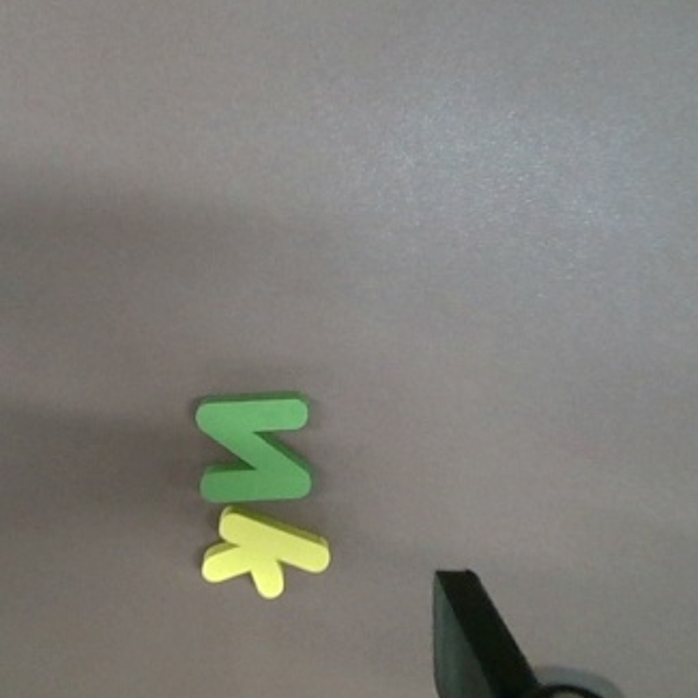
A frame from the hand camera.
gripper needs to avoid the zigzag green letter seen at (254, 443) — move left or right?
left
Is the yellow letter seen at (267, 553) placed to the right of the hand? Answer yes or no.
yes
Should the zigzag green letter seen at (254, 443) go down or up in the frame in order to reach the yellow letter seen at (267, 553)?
down
